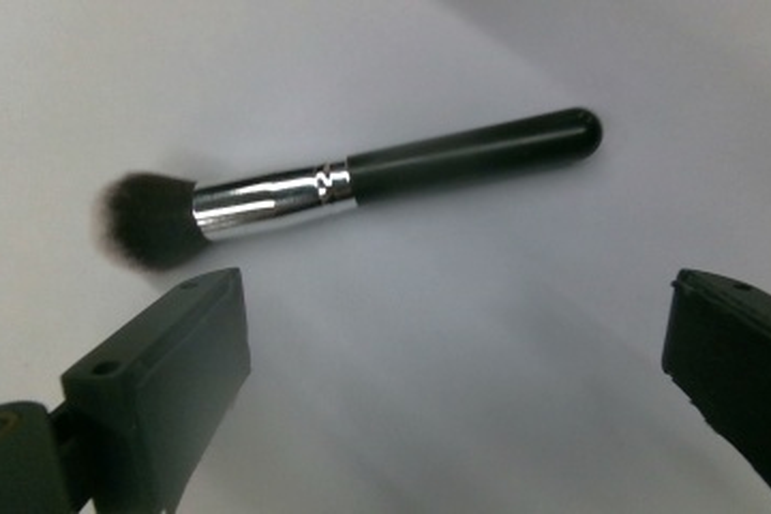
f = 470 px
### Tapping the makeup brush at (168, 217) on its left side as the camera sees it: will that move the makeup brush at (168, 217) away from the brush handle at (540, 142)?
no

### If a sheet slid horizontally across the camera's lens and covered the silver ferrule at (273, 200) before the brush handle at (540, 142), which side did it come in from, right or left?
left

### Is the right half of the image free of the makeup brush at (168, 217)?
yes

